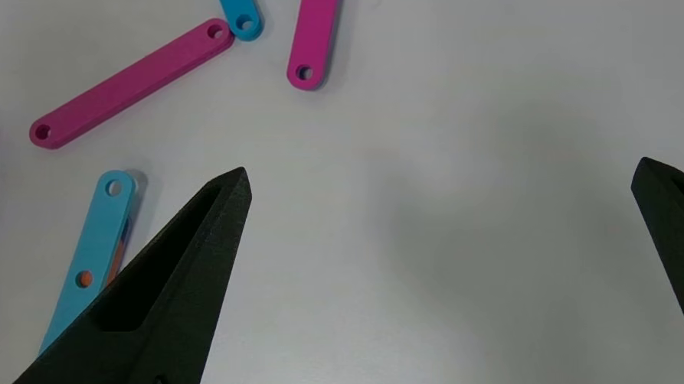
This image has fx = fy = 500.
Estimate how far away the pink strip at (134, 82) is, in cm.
27.9
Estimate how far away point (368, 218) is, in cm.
26.9
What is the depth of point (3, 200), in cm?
28.1
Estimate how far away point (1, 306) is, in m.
0.27
